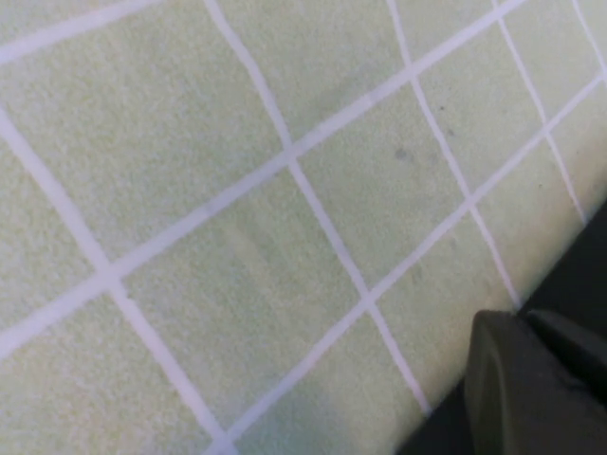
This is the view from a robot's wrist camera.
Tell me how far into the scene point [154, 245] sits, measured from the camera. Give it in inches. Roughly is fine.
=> Approx. 4 in
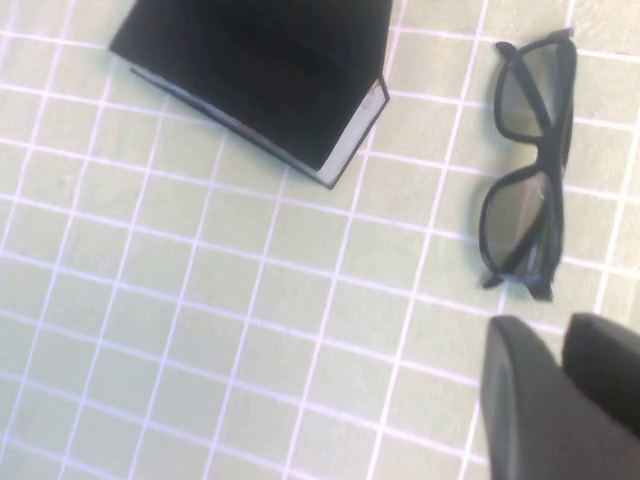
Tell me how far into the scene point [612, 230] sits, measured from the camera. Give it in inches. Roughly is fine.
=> Approx. 13 in
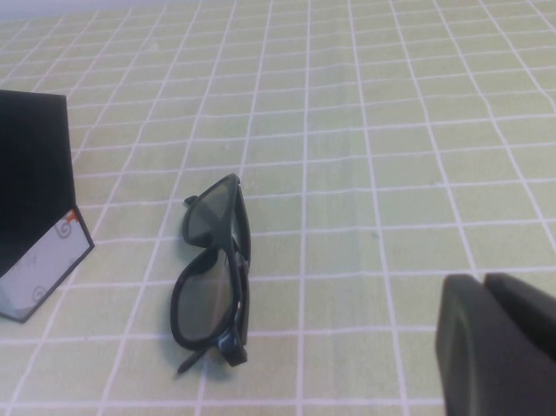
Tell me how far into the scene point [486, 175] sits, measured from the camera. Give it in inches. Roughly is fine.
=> Approx. 15 in
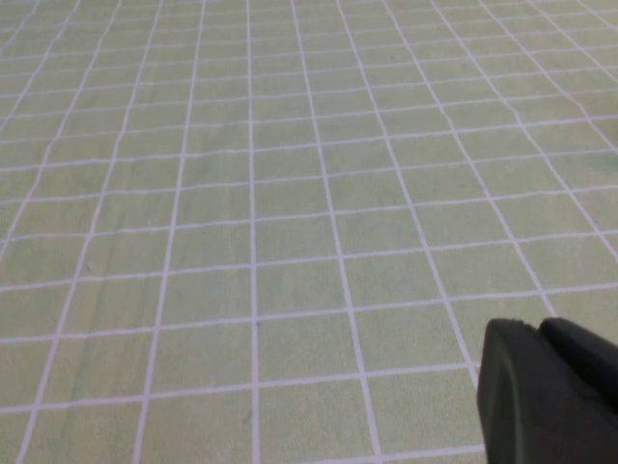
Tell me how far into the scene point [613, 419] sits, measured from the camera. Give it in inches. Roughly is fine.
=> Approx. 3 in
